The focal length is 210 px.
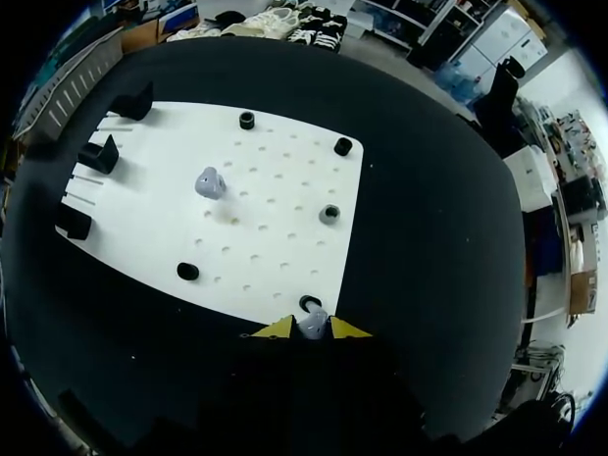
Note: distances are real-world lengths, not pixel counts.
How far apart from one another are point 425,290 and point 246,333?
150 mm

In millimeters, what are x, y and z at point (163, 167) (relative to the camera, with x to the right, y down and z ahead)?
(-112, -50, 132)

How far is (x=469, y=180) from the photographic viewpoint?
0.21 metres

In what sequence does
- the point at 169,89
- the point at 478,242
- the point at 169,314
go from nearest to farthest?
the point at 169,314 → the point at 169,89 → the point at 478,242

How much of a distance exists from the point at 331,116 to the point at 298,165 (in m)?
0.08

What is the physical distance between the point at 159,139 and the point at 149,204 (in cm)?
6.1

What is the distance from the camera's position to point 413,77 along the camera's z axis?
5.221 feet

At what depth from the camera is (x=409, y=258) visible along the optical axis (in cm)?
15.8

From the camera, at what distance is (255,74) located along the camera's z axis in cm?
18.2

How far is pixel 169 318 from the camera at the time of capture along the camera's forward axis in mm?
114

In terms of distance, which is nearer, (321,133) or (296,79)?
(321,133)

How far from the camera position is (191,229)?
4.95 inches

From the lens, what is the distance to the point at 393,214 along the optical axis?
16.5 cm

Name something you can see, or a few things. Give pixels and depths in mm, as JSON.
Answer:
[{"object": "black holder", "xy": [310, 304], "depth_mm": 117}, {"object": "lavender earbud", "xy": [310, 324], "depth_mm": 98}]

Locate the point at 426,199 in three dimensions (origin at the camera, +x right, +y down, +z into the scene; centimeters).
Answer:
(12.0, -3.0, 17.8)

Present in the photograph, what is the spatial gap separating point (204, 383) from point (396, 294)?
0.17 m

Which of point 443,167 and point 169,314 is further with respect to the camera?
point 443,167

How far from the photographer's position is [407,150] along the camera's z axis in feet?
0.62
